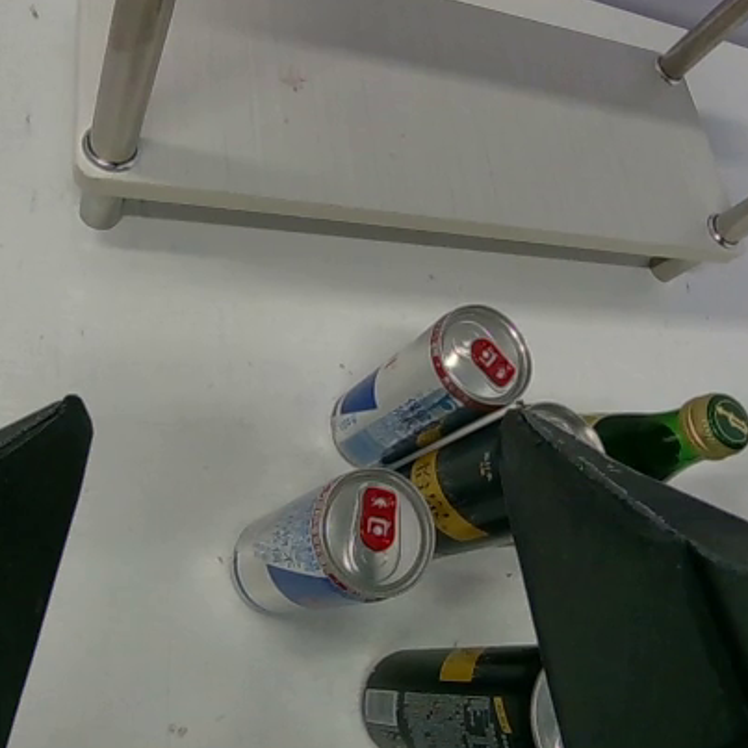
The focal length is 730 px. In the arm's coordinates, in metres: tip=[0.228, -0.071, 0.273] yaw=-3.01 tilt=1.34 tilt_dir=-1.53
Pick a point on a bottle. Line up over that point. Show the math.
Bottle: pixel (663, 442)
Going straight down, the gripper lands at: (115, 573)
Gap right in the image ~ 0.220 m
Gap up in the image ~ 0.054 m
Image right, in the arm's axes = (cos(yaw), sin(yaw)) = (cos(-3.01), sin(-3.01)) = (-0.991, -0.131)
Image up, in the arm's axes = (-sin(yaw), cos(yaw)) = (0.131, -0.991)
Move = gap right * image right + gap up * image up = 0.220 * (-0.991, -0.131) + 0.054 * (0.131, -0.991) = (-0.211, -0.082) m
New position = tip + move = (0.228, -0.071) + (-0.211, -0.082) = (0.017, -0.153) m
Length of the move = sqrt((-0.211)**2 + (-0.082)**2) = 0.226 m
Lined up before moving (within 0.02 m)? 0.226 >= 0.02, so no
